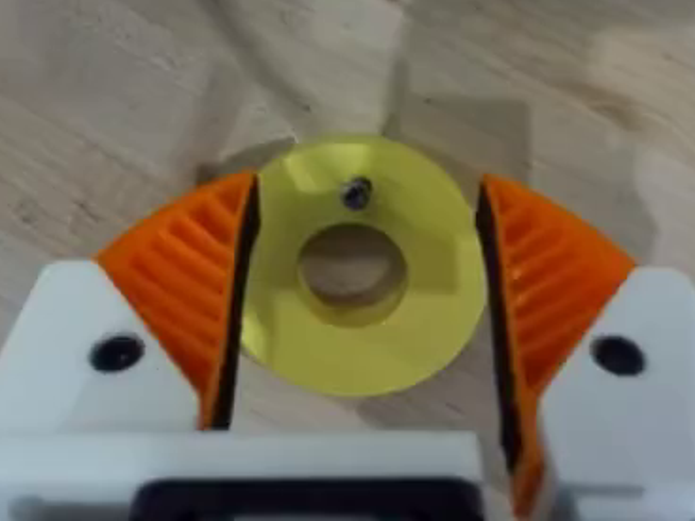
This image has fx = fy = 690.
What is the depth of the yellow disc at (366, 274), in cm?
23.9
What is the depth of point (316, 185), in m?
0.221
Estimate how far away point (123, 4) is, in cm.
22.7
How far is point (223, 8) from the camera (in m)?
0.226
